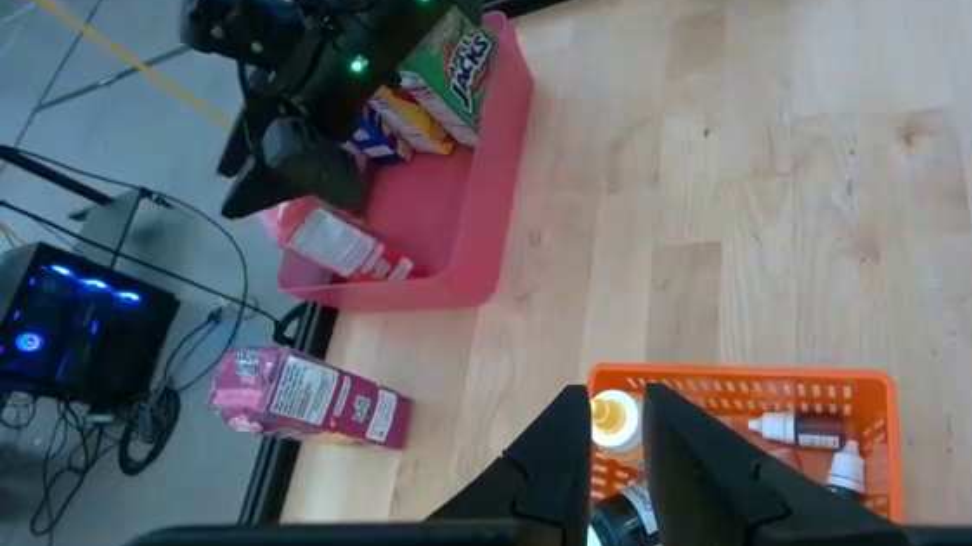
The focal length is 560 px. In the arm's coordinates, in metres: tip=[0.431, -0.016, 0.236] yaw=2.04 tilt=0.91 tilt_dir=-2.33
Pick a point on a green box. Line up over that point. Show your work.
Green box: pixel (454, 61)
Going straight down, the gripper lands at: (756, 529)
Offset right in the image ≈ -0.161 m
Offset up in the image ≈ 0.342 m
Image right, in the arm's axes = (cos(yaw), sin(yaw)) = (cos(2.04), sin(2.04)) = (-0.452, 0.892)
Image up, in the arm's axes = (-sin(yaw), cos(yaw)) = (-0.892, -0.452)
Move = offset right × image right + offset up × image up = -0.161 × (-0.452, 0.892) + 0.342 × (-0.892, -0.452) = (-0.232, -0.298) m
Goal = tip + move = (0.431, -0.016) + (-0.232, -0.298) = (0.199, -0.314) m
Length of the move = √((-0.232)² + (-0.298)²) = 0.378 m
Already lined up (within 0.02 m)? 0.378 ≥ 0.02, so no
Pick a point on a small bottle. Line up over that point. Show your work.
Small bottle: pixel (340, 245)
Going straight down, the gripper lands at: (756, 529)
Offset right in the image ≈ -0.254 m
Offset up in the image ≈ 0.200 m
Image right, in the arm's axes = (cos(yaw), sin(yaw)) = (cos(2.04), sin(2.04)) = (-0.452, 0.892)
Image up, in the arm's axes = (-sin(yaw), cos(yaw)) = (-0.892, -0.452)
Move = offset right × image right + offset up × image up = -0.254 × (-0.452, 0.892) + 0.200 × (-0.892, -0.452) = (-0.064, -0.317) m
Goal = tip + move = (0.431, -0.016) + (-0.064, -0.317) = (0.367, -0.333) m
Length of the move = √((-0.064)² + (-0.317)²) = 0.323 m
Already lined up (within 0.02 m)? 0.323 ≥ 0.02, so no
